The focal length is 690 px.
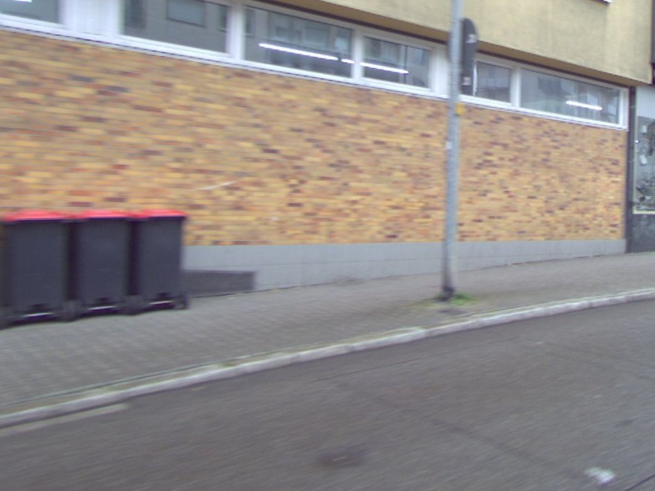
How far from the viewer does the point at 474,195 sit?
36.0ft

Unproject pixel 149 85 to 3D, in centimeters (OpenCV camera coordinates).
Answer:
(-200, -176, 811)

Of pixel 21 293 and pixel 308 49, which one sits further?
pixel 308 49

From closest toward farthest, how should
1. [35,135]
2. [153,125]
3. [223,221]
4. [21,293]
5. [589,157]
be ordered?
[21,293] → [35,135] → [153,125] → [223,221] → [589,157]

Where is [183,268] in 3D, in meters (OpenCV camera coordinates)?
(-1.54, 0.23, 7.83)

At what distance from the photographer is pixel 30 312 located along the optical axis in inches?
282

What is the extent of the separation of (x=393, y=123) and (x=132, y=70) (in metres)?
3.73

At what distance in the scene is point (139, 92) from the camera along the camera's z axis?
8089 millimetres

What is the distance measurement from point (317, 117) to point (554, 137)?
5.04 metres

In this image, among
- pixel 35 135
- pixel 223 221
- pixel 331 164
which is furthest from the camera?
pixel 331 164

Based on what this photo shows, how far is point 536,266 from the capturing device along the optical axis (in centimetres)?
1124

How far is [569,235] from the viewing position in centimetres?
1236

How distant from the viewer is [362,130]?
9.71 meters

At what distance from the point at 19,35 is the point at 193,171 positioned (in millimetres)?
2228

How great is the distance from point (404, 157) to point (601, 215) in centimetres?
504

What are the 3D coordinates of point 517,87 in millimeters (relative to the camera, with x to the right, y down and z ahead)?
(3956, -3160, 13855)

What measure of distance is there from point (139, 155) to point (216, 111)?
3.42 feet

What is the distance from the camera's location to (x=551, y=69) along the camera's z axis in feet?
38.8

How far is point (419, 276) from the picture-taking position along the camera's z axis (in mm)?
10184

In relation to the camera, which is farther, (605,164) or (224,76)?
(605,164)

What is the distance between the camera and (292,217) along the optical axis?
9.22 metres

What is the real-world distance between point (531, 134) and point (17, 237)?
26.7 feet

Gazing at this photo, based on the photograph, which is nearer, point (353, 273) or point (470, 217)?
point (353, 273)
